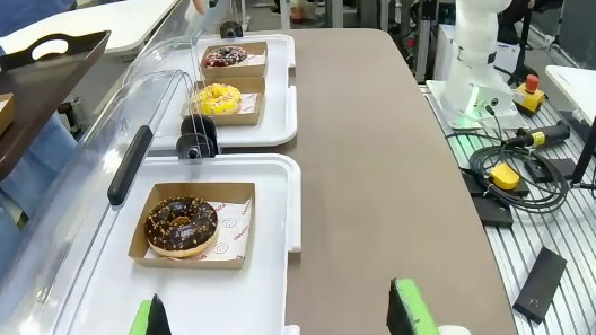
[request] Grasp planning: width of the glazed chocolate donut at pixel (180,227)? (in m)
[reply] Maybe 0.089 m.
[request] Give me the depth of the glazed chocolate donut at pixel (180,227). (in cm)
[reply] Around 49.8 cm.
